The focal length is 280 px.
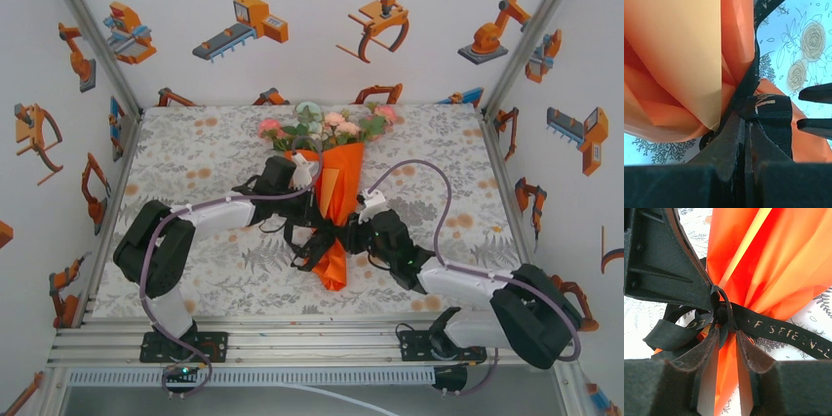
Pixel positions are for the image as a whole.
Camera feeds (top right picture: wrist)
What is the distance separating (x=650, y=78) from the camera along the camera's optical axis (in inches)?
5.42

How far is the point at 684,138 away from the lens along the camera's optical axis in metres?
0.146

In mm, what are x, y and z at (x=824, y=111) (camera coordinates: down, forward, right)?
(8, 305, 108)

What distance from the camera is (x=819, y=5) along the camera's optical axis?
266mm

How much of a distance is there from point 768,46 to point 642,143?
13.0cm

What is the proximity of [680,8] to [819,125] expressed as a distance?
3.76 inches

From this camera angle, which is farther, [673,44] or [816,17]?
[816,17]

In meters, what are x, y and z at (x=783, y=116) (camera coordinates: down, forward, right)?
(0.006, 0.135, 0.027)

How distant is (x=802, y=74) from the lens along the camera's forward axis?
271 mm

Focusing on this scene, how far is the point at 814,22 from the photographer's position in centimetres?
26.7

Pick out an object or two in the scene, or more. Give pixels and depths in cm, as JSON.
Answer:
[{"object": "paper", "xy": [625, 18], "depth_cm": 10.8}]

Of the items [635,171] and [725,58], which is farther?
[725,58]

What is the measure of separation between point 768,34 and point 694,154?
0.388ft

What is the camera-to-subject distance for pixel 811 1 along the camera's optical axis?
10.19 inches

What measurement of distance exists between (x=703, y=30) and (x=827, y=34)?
0.699 ft

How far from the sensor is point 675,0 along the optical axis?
0.098 meters

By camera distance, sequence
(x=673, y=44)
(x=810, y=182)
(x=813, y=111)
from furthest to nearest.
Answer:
(x=813, y=111) → (x=673, y=44) → (x=810, y=182)

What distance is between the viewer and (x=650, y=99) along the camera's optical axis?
132 mm
